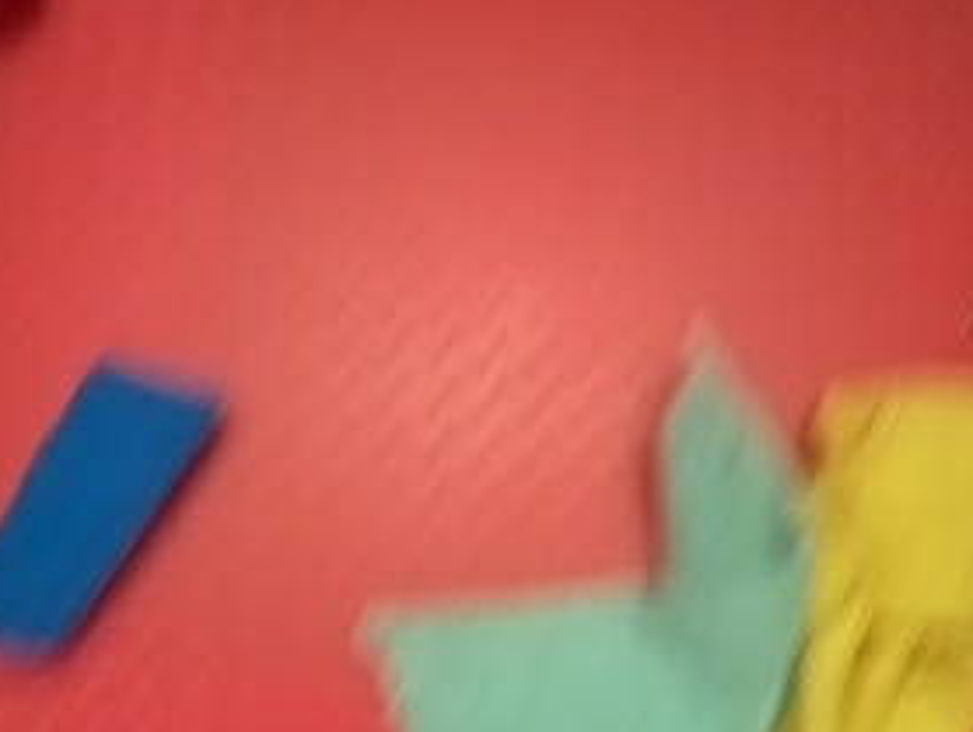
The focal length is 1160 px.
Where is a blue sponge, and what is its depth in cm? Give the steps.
Location: (127, 436)
Edges: (26, 473), (134, 545)
Size in pixels = sqrt((134 - 26)^2 + (545 - 473)^2) = 130 px
True size: about 2.8 cm
Depth = focal length * true size / size in pixels = 1160 * 2.8 / 130 = 25.0 cm
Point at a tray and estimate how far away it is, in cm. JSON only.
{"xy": [470, 50], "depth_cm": 28.1}
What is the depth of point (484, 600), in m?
0.265
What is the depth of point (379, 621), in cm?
26.3
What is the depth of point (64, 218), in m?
0.272
